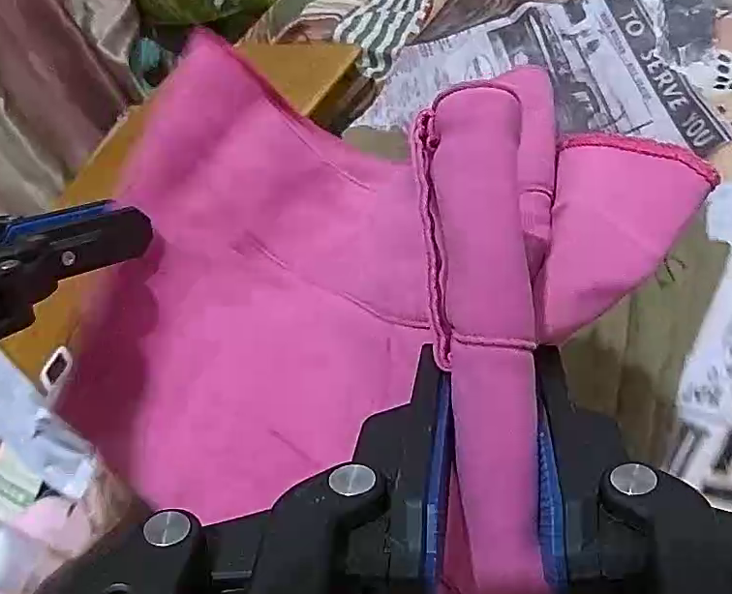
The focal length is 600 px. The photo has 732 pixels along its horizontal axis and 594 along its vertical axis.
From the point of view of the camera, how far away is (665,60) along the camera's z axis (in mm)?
404

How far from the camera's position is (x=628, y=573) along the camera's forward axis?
0.065 meters

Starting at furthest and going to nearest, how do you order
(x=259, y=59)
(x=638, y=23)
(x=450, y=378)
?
(x=259, y=59)
(x=638, y=23)
(x=450, y=378)

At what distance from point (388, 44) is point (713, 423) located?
66.4 cm

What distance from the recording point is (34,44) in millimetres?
1338

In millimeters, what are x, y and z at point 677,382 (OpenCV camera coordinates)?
(140, 43, 247)

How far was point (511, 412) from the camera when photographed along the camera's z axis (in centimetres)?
10.0

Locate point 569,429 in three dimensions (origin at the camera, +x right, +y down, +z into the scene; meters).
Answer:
(0.032, 0.022, 0.091)

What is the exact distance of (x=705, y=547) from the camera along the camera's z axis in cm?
6.0

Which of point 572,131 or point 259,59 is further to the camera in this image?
point 259,59

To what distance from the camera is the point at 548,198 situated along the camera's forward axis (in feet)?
0.423

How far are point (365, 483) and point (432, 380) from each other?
3.2cm

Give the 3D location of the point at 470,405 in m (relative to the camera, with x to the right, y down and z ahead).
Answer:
(0.018, 0.019, 0.103)

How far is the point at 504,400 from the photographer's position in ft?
0.334

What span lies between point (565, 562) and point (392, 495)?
2.6cm

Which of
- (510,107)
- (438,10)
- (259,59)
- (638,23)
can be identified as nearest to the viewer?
(510,107)

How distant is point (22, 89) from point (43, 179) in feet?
0.814

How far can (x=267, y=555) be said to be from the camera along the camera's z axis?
0.070 meters

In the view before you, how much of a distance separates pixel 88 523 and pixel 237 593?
1.148ft

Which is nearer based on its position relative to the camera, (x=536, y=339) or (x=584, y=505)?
(x=584, y=505)

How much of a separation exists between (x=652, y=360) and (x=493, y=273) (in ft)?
0.549

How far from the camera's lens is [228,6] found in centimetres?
138.5

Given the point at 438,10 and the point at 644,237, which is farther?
the point at 438,10
